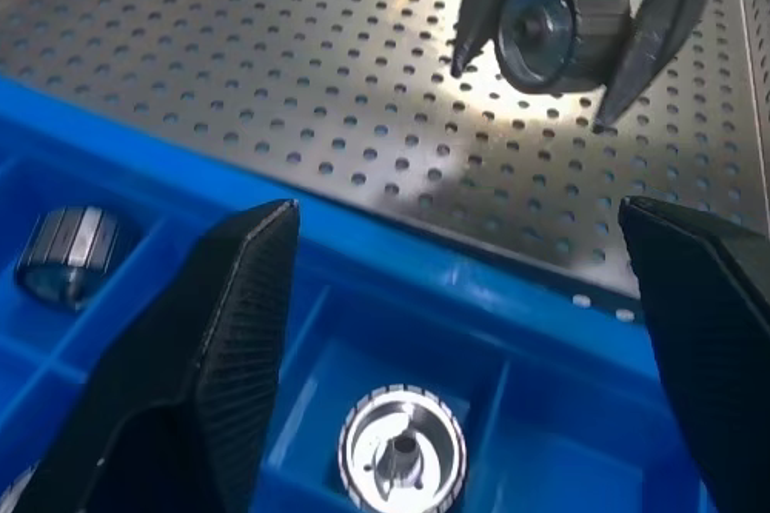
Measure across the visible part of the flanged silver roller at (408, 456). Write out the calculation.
Actual size: about 3.6 cm
Opposite edges: (343, 424), (463, 484)
Apparent size = sqrt((463 - 343)^2 + (484 - 424)^2) = 134 px
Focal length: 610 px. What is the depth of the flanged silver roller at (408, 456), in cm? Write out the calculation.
Depth = focal length * actual size / apparent size = 610 * 3.6 / 134 = 16.4 cm
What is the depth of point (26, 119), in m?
0.19
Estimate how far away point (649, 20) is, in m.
0.17
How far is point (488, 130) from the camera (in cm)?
28.6
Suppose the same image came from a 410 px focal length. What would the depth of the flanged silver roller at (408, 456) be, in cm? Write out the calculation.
Depth = focal length * actual size / apparent size = 410 * 3.6 / 134 = 11.0 cm
